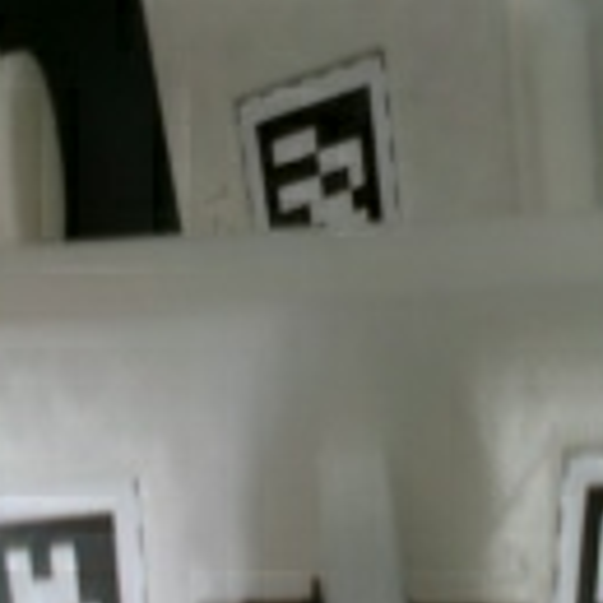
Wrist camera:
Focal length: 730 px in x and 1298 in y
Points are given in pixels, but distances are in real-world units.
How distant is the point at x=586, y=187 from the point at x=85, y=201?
9.0 cm
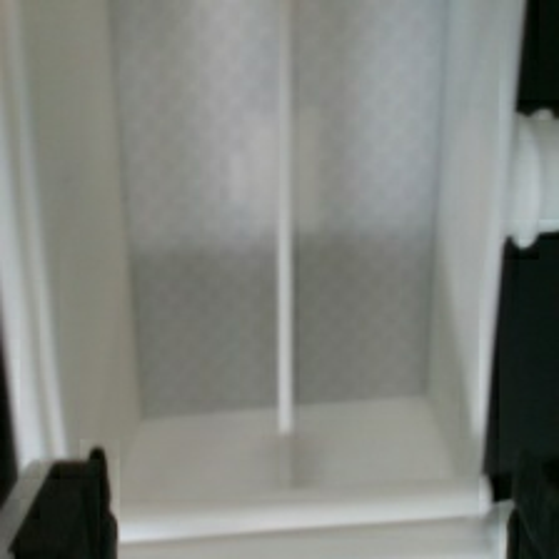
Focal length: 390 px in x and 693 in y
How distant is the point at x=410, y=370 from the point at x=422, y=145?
5.5 cm
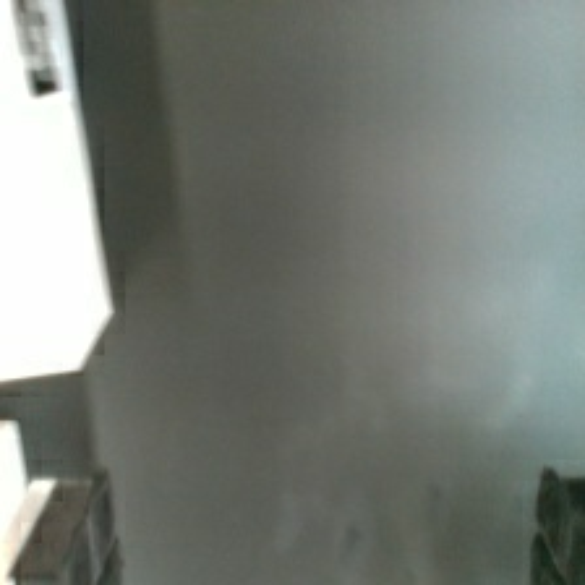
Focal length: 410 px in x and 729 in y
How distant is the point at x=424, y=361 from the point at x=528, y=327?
4.4 cm
